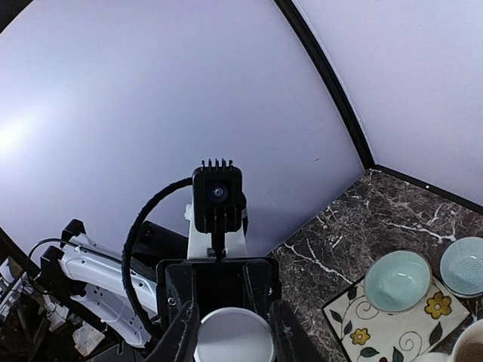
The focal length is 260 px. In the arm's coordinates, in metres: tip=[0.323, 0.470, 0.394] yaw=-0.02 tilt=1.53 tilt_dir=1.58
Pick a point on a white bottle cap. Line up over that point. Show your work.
White bottle cap: pixel (234, 335)
Going straight down, the gripper lands: below the image
Error right in the image: about 0.003 m
Error up in the image: about -0.013 m (measured parallel to the ground, though from here the point appears above the landing spot)
Image right, in the arm's axes = (cos(yaw), sin(yaw)) = (cos(-0.02), sin(-0.02)) = (1.000, -0.020)
Image up, in the arm's axes = (-sin(yaw), cos(yaw)) = (0.020, 1.000)
Move = error right * image right + error up * image up = 0.003 * (1.000, -0.020) + (-0.013) * (0.020, 1.000) = (0.003, -0.013) m
New position = tip + move = (0.323, 0.470) + (0.003, -0.013) = (0.326, 0.457) m
Length of the move = sqrt(0.003^2 + (-0.013)^2) = 0.013 m
Lined up to begin with (within 0.02 m)? 0.013 < 0.02, so yes
